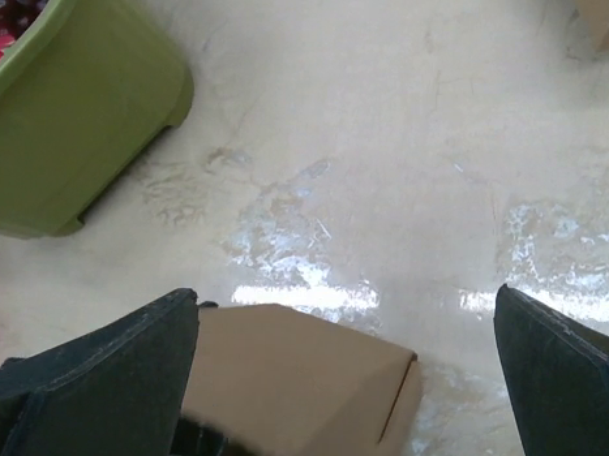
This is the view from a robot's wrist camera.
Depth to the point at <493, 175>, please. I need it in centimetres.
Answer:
The point at <493, 175> sits about 36.8 centimetres away.
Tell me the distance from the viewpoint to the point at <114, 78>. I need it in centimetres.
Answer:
About 40.8 centimetres from the camera.
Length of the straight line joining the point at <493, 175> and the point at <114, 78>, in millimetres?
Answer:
About 298 millimetres.
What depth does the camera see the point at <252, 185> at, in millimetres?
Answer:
449 millimetres or so.
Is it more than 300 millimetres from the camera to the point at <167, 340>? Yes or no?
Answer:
No
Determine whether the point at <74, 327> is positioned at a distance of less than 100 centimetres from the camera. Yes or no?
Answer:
Yes
